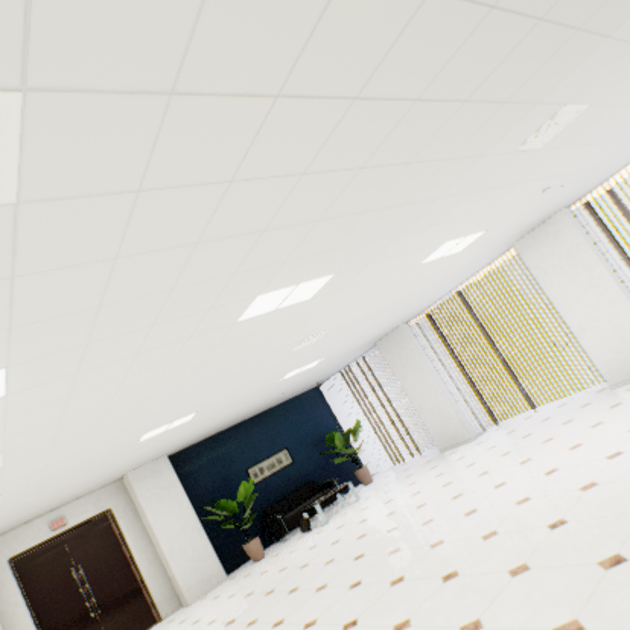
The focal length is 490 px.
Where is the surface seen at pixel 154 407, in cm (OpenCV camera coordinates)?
(-201, 116, 582)

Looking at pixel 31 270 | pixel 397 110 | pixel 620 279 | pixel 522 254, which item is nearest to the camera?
pixel 31 270

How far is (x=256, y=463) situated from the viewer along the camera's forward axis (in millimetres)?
11972

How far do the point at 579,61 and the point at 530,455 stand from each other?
209 inches

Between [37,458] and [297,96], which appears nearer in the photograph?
[297,96]

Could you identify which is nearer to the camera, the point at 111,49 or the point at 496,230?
the point at 111,49

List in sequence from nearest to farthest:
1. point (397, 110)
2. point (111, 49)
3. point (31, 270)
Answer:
point (111, 49) → point (31, 270) → point (397, 110)

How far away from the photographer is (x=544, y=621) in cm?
304

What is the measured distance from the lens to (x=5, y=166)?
5.33 feet

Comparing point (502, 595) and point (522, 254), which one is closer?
point (502, 595)

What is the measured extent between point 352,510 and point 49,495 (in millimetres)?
5945

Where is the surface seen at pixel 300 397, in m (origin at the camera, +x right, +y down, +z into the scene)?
(-0.45, 2.42, 13.73)

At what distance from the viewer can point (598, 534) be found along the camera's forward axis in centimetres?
383

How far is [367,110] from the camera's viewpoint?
2.62 metres

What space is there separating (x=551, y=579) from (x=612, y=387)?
612 centimetres

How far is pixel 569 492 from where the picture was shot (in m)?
4.99

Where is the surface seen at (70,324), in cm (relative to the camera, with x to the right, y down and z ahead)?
(-148, 7, 283)

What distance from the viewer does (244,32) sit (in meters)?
1.75

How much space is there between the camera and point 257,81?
78.2 inches

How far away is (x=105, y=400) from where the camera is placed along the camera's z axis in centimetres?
453

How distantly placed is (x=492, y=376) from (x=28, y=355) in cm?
7554

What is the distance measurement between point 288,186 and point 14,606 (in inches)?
376

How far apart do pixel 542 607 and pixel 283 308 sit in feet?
10.7
